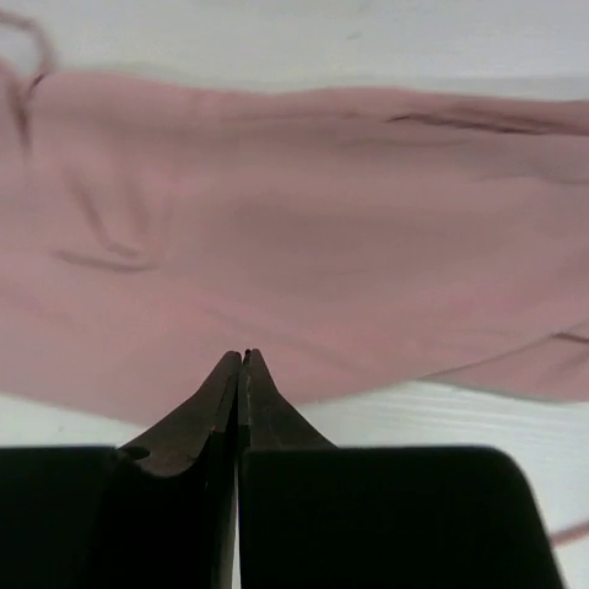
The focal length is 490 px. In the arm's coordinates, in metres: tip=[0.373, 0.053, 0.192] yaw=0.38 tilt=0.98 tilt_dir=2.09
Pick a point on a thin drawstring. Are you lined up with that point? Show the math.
Thin drawstring: pixel (46, 49)
Going straight down, the gripper lands at: (307, 349)
Offset right in the picture ≈ -0.185 m
Offset up in the picture ≈ 0.219 m
Picture right, in the arm's axes = (cos(yaw), sin(yaw)) = (cos(0.38), sin(0.38)) = (0.929, 0.371)
Picture up, in the arm's axes = (-sin(yaw), cos(yaw)) = (-0.371, 0.929)
Move = offset right × picture right + offset up × picture up = -0.185 × (0.929, 0.371) + 0.219 × (-0.371, 0.929) = (-0.253, 0.135) m
New position = tip + move = (0.373, 0.053) + (-0.253, 0.135) = (0.120, 0.188) m
Length of the move = √((-0.253)² + 0.135²) = 0.287 m
Lined up (within 0.02 m)? 0.287 ≥ 0.02, so no
